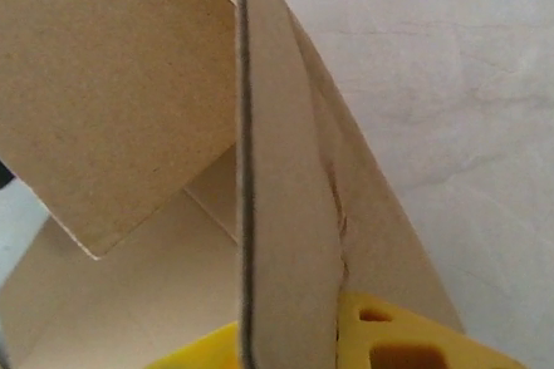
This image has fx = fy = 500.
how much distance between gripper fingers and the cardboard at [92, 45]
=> 6.4 centimeters.
